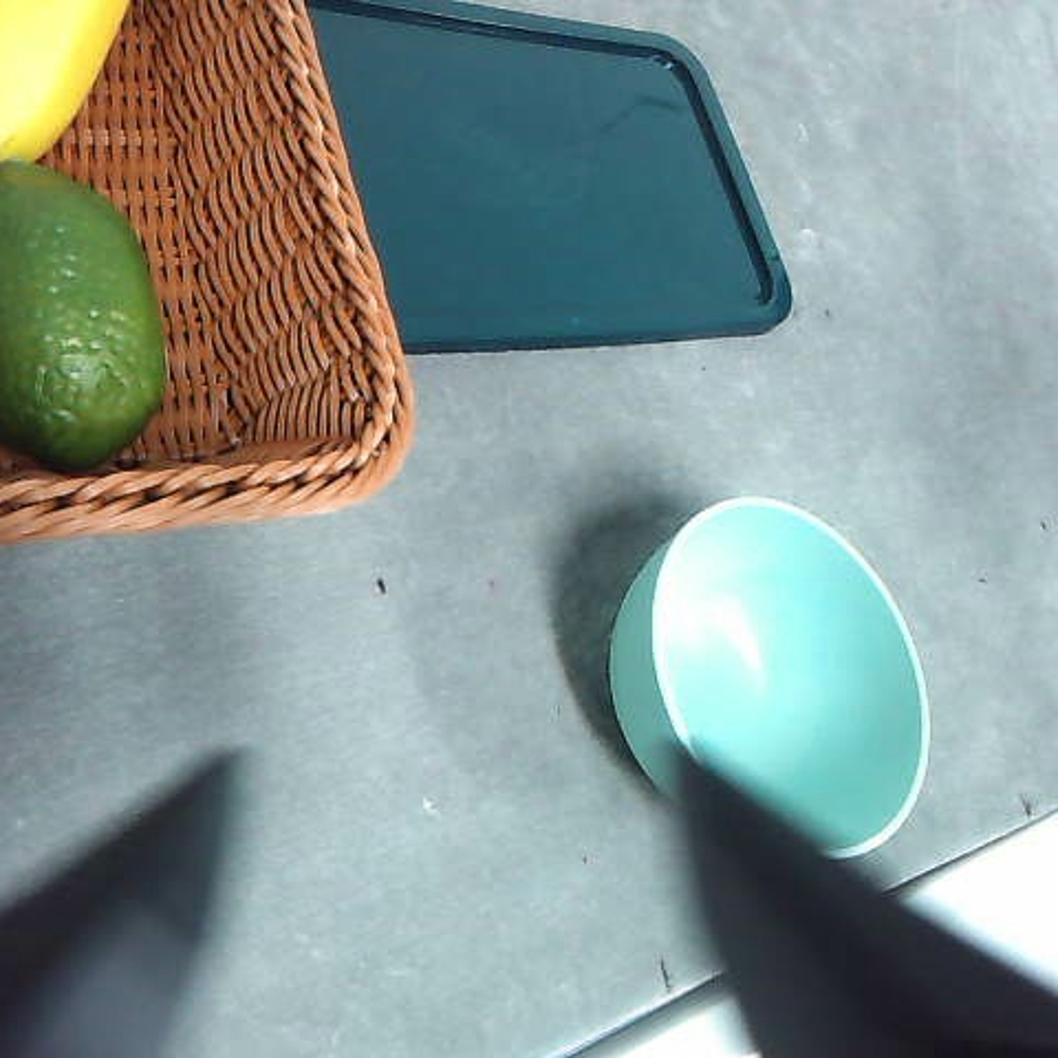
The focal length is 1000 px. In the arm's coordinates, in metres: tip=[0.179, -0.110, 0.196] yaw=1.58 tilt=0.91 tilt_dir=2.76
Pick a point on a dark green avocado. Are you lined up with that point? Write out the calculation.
Dark green avocado: at (49, 314)
Where the gripper would land if lowered straight down: (161, 913)
Offset right in the image ≈ -0.058 m
Offset up in the image ≈ 0.126 m
Image right, in the arm's axes = (cos(yaw), sin(yaw)) = (cos(1.58), sin(1.58)) = (-0.009, 1.000)
Image up, in the arm's axes = (-sin(yaw), cos(yaw)) = (-1.000, -0.009)
Move = offset right · image right + offset up · image up = -0.058 · (-0.009, 1.000) + 0.126 · (-1.000, -0.009) = (-0.125, -0.059) m
New position = tip + move = (0.179, -0.110) + (-0.125, -0.059) = (0.054, -0.169) m
Length of the move = √((-0.125)² + (-0.059)²) = 0.138 m
Lined up (within 0.02 m)? 0.138 ≥ 0.02, so no
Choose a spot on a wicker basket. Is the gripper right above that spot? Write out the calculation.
Wicker basket: at (289, 419)
Where the gripper would land if lowered straight down: (161, 913)
Offset right in the image ≈ 0.012 m
Offset up in the image ≈ 0.136 m
Image right, in the arm's axes = (cos(yaw), sin(yaw)) = (cos(1.58), sin(1.58)) = (-0.009, 1.000)
Image up, in the arm's axes = (-sin(yaw), cos(yaw)) = (-1.000, -0.009)
Move = offset right · image right + offset up · image up = 0.012 · (-0.009, 1.000) + 0.136 · (-1.000, -0.009) = (-0.136, 0.011) m
New position = tip + move = (0.179, -0.110) + (-0.136, 0.011) = (0.043, -0.099) m
Length of the move = √((-0.136)² + 0.011²) = 0.136 m
Lined up (within 0.02 m)? 0.136 ≥ 0.02, so no
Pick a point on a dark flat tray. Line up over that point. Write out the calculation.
Dark flat tray: at (541, 199)
Where the gripper would land if lowered straight down: (161, 913)
Offset right in the image ≈ 0.120 m
Offset up in the image ≈ 0.291 m
Image right, in the arm's axes = (cos(yaw), sin(yaw)) = (cos(1.58), sin(1.58)) = (-0.009, 1.000)
Image up, in the arm's axes = (-sin(yaw), cos(yaw)) = (-1.000, -0.009)
Move = offset right · image right + offset up · image up = 0.120 · (-0.009, 1.000) + 0.291 · (-1.000, -0.009) = (-0.292, 0.117) m
New position = tip + move = (0.179, -0.110) + (-0.292, 0.117) = (-0.113, 0.007) m
Length of the move = √((-0.292)² + 0.117²) = 0.315 m
Already lined up (within 0.02 m)? 0.315 ≥ 0.02, so no
